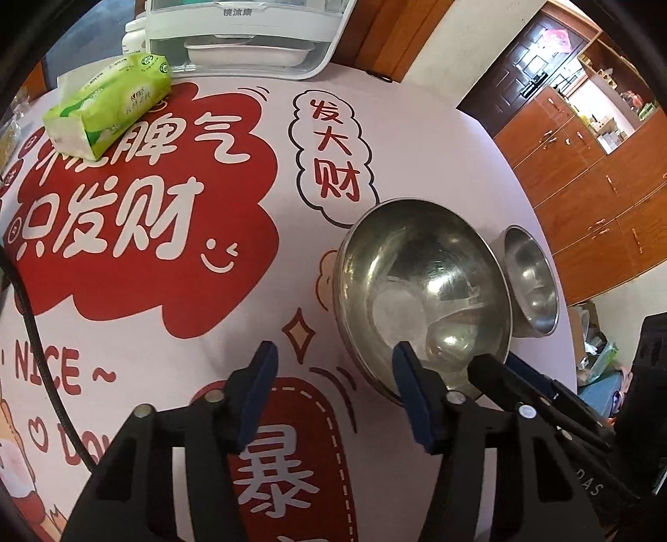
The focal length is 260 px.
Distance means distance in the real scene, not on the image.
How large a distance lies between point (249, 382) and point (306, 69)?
36.0cm

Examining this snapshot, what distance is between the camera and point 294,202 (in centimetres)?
19.4

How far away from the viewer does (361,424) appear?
152mm

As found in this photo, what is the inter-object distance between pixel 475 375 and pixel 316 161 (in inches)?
8.34

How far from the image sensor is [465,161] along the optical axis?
12.61 inches

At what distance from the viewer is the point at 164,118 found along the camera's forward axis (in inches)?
7.26

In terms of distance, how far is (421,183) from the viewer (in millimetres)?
257

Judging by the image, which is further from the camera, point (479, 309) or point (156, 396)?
point (479, 309)

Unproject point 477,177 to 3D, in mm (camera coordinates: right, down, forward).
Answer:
(216, -156, 314)

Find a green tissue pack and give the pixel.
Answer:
(109,112)

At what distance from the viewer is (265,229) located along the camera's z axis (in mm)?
179

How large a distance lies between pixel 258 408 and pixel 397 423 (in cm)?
12.1

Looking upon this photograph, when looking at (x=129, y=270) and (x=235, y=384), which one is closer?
(x=235, y=384)

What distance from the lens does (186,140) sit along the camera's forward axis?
183 mm

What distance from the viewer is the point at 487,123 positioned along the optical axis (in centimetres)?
191.6

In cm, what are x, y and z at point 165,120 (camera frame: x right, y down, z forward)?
(-17.1, -16.8, 18.4)

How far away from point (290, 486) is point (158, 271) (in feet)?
0.538

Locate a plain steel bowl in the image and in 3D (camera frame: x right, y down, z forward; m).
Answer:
(530, 279), at (0.211, -0.004, 0.213)

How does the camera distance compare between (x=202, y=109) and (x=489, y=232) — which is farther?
(x=489, y=232)
